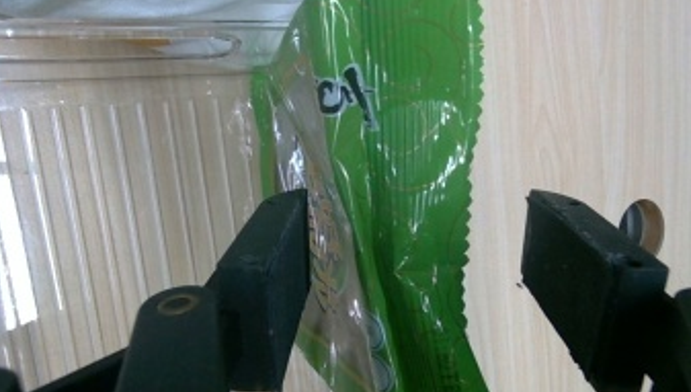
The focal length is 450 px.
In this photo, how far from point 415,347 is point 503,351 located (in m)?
0.23

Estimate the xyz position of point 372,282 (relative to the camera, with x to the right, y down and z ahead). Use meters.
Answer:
(0.004, 0.014, 0.072)

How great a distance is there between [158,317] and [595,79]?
0.991 feet

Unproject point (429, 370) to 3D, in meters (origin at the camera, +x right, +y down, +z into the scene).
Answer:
(0.014, 0.028, 0.070)

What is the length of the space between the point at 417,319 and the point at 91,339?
0.18m

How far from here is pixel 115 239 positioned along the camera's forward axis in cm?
20.0

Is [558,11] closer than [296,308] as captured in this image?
No

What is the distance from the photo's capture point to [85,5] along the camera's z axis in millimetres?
118

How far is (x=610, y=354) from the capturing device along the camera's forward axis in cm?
7.1

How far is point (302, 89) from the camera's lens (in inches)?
3.17

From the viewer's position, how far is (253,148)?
215 mm

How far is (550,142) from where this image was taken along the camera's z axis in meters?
0.27

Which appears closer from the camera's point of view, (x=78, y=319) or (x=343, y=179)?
(x=343, y=179)

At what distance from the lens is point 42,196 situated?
0.624ft

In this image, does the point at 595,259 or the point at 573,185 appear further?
the point at 573,185

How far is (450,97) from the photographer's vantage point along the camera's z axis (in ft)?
0.22

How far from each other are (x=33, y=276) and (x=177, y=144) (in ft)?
0.26

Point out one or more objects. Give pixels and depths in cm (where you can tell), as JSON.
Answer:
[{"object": "clear plastic tray", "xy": [99, 154]}, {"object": "green snack packet", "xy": [396, 103], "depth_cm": 6.7}]
